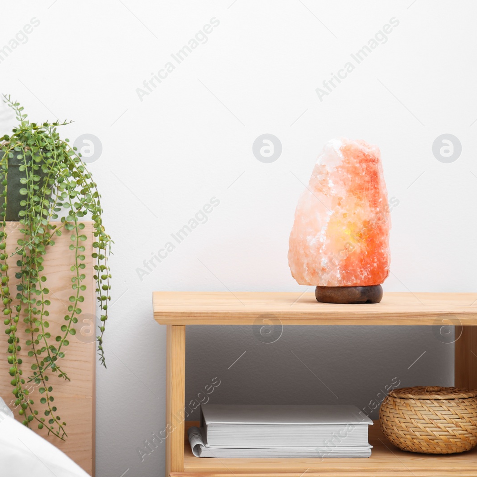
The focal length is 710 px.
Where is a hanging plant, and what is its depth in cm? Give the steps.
Pixel: (40, 227)
Endpoints: (17, 103), (43, 428)
Size in the image = √((43 - 17)² + (428 - 103)²) = 326 px
Actual size ≈ 51.3 cm
Depth = focal length · actual size / size in the image = 710 · 51.3 / 326 = 111.7 cm
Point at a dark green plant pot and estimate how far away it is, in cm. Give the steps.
Pixel: (12, 183)
Endpoints: (2, 151), (15, 220)
Size in the image = √((15 - 2)² + (220 - 151)²) = 70 px
Actual size ≈ 11.3 cm
Depth = focal length · actual size / size in the image = 710 · 11.3 / 70 = 114.6 cm
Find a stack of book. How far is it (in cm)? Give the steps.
Pixel: (280, 432)
Endpoints: (188, 432), (366, 432)
Size in the image = 366 - 188 = 178 px
Actual size ≈ 26.3 cm
Depth = focal length · actual size / size in the image = 710 · 26.3 / 178 = 104.9 cm
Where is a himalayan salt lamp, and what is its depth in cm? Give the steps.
Pixel: (342, 226)
Endpoints: (338, 302), (348, 140)
Size in the image = √((348 - 338)² + (302 - 140)²) = 162 px
Actual size ≈ 24.0 cm
Depth = focal length · actual size / size in the image = 710 · 24.0 / 162 = 105.2 cm
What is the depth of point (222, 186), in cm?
129.3
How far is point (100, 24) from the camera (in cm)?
128.7
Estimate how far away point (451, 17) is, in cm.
131.1
